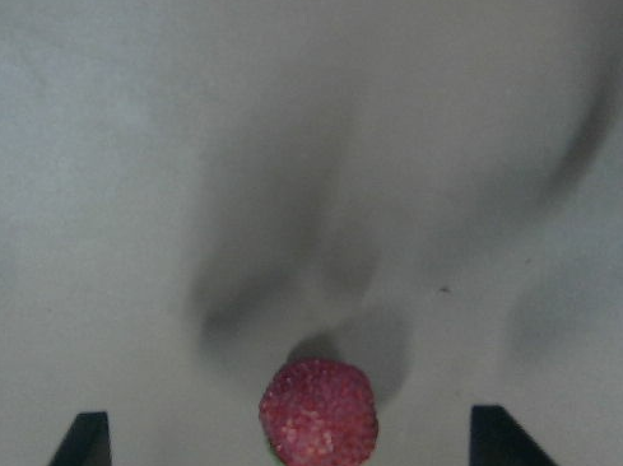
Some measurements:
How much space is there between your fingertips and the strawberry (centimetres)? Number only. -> 1.5
